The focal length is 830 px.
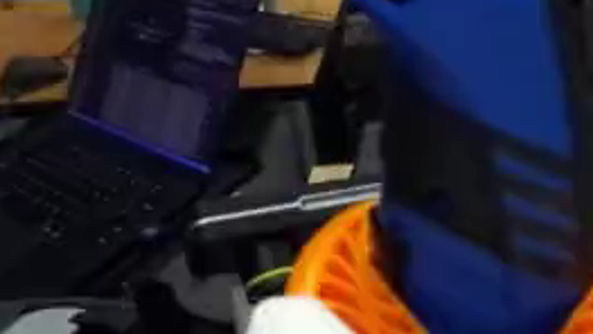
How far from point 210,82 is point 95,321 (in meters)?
0.548

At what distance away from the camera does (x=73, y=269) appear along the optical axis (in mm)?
857

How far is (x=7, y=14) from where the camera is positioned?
6.532 feet

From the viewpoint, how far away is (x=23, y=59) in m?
1.651

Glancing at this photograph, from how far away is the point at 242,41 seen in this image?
90.4 cm

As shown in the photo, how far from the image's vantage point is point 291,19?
162.3 centimetres

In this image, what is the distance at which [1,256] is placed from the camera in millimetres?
918

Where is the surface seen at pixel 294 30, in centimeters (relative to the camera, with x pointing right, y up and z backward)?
(0.0, 25.5, -157.8)

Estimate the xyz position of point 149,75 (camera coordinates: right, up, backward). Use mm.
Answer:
(-161, 105, -1001)

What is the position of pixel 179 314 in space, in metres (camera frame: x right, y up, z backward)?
(-0.039, -0.052, -0.304)

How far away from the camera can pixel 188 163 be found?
939mm

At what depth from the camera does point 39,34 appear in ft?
5.989

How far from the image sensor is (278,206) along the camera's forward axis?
10.62 inches
